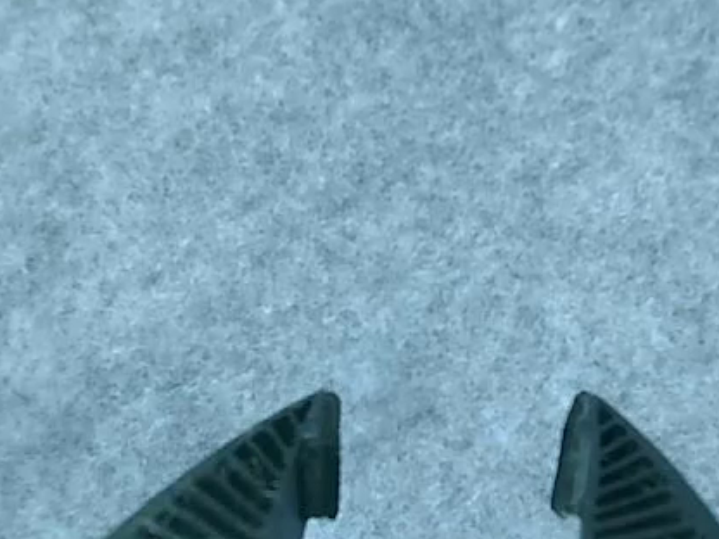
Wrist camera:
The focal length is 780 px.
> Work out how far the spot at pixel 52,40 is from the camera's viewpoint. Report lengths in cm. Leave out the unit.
16.6
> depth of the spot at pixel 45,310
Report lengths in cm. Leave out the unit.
17.3
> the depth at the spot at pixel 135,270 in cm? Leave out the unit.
17.0
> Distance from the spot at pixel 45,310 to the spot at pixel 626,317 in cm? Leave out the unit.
12.4
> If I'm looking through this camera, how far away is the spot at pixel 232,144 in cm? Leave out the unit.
16.5
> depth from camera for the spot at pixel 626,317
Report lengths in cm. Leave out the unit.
16.1
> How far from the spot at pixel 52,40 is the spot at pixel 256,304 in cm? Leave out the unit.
6.9
